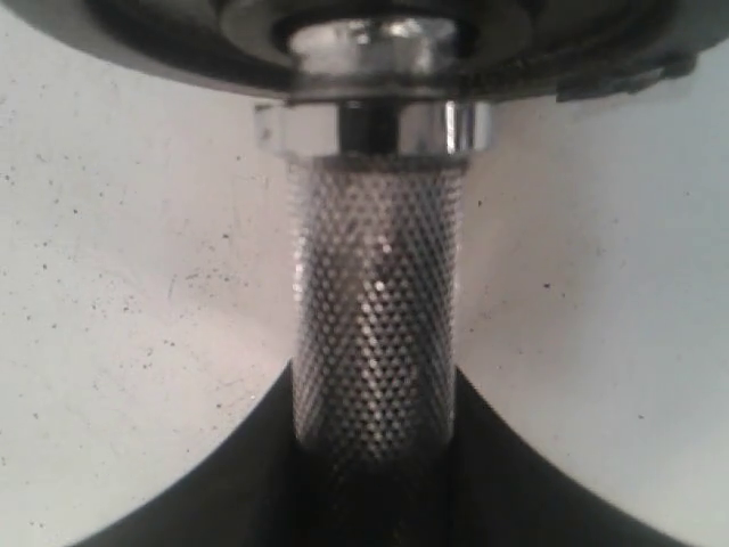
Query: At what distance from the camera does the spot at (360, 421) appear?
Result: That's 8.0 centimetres.
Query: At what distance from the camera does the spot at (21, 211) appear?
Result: That's 12.9 centimetres.
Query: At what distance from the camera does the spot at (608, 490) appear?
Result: That's 13.7 centimetres.
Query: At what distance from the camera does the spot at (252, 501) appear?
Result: That's 6.5 centimetres.
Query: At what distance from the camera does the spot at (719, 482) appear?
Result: That's 13.5 centimetres.
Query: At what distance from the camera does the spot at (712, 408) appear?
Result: That's 13.2 centimetres.
